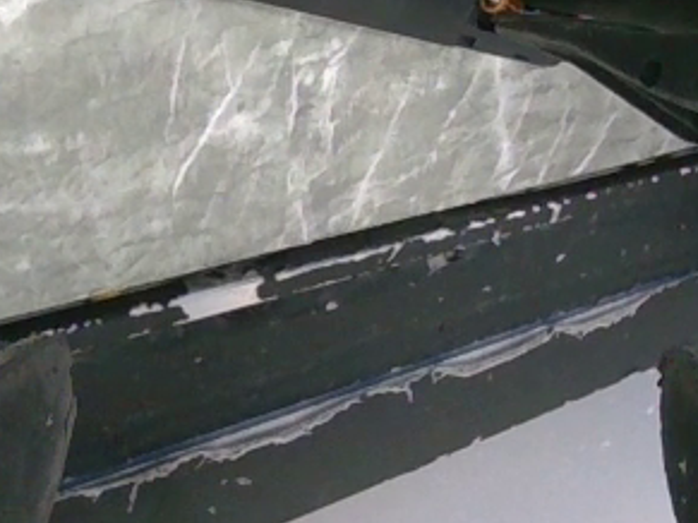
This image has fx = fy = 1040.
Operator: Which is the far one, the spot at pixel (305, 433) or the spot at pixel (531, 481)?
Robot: the spot at pixel (531, 481)
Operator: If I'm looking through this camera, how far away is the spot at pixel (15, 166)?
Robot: 11.5 in
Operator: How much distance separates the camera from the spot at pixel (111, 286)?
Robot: 12.9 in
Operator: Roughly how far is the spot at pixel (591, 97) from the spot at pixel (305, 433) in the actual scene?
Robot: 6.9 in
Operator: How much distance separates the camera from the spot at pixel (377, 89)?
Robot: 13.8 in
